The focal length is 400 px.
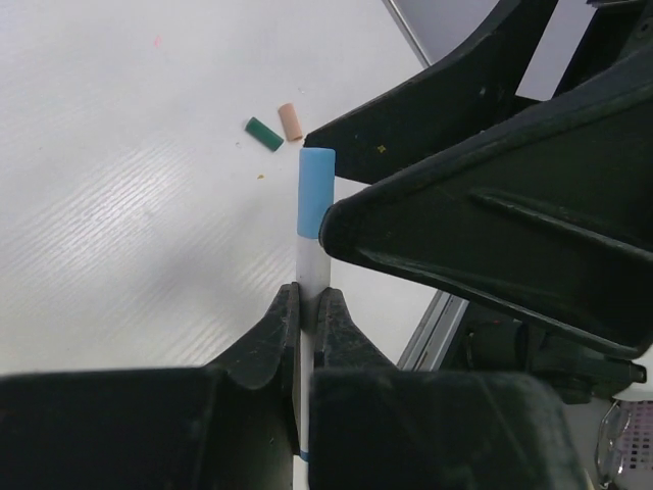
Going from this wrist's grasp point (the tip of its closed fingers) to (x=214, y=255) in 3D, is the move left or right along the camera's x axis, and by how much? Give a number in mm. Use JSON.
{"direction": "left", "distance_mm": 76}

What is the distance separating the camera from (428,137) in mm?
162

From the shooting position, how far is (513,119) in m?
0.090

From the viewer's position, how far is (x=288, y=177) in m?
0.335

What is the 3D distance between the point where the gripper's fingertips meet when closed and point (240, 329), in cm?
15.3

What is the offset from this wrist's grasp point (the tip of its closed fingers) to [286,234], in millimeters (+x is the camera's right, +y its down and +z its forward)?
(-29, -30, 174)

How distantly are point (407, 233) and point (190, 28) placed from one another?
0.295 metres

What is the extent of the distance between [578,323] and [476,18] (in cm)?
50.3

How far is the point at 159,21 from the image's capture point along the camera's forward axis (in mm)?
290

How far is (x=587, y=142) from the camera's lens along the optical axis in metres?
0.086

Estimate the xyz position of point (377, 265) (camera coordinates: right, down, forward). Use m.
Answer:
(0.012, 0.004, 0.100)

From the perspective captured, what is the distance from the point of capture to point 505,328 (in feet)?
1.300

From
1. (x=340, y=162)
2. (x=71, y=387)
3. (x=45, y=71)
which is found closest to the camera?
(x=71, y=387)

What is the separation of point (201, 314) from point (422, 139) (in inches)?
7.41

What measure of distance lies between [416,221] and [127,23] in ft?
0.935

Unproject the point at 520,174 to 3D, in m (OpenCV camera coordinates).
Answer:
(0.043, -0.017, 0.090)

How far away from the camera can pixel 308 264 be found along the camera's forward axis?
14.6 cm

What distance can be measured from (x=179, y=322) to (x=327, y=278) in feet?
0.503

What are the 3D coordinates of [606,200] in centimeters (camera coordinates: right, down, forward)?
(6.3, -1.1, 9.0)

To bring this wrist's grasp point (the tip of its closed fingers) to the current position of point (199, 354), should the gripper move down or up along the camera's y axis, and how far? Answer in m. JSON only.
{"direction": "down", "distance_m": 0.053}

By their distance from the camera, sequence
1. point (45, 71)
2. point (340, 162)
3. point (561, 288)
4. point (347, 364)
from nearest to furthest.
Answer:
point (347, 364) < point (561, 288) < point (340, 162) < point (45, 71)

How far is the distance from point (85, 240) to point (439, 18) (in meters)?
0.487

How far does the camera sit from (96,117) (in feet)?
0.829

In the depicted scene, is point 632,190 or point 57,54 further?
point 57,54

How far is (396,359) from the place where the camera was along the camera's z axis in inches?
14.66

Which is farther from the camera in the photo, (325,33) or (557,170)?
(325,33)
